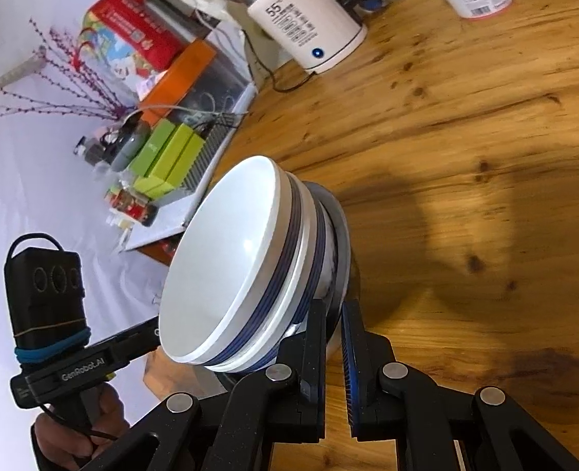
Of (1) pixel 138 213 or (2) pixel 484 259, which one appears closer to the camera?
(2) pixel 484 259

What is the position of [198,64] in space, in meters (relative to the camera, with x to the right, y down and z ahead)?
(-0.254, -0.448, 0.728)

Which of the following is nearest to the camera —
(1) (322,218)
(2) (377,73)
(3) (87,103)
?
(1) (322,218)

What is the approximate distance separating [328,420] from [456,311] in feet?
0.392

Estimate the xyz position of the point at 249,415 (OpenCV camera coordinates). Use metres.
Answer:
(-0.010, 0.041, 0.063)

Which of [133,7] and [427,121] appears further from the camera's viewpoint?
[133,7]

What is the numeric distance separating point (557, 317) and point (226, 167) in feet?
1.893

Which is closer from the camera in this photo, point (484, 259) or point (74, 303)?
point (484, 259)

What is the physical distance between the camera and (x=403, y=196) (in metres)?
0.249

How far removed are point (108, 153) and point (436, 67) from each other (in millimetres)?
763

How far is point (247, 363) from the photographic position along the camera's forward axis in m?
0.122

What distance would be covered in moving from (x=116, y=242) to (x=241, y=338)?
1.257 metres

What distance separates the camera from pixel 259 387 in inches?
2.90

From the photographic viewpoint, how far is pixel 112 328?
1.102 meters

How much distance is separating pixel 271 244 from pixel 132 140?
28.53 inches

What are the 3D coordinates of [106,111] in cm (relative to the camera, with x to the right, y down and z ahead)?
(-66.8, -42.9, 93.1)

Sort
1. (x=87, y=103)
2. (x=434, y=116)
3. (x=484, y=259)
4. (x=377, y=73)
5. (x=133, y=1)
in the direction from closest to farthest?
(x=484, y=259) → (x=434, y=116) → (x=377, y=73) → (x=133, y=1) → (x=87, y=103)

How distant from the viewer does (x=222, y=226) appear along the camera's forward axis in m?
0.196

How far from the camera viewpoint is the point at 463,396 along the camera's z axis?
6.5 cm

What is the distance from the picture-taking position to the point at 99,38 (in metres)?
0.614

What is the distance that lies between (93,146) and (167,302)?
123.5 cm

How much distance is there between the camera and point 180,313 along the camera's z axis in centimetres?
17.1

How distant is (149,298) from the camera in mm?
1237
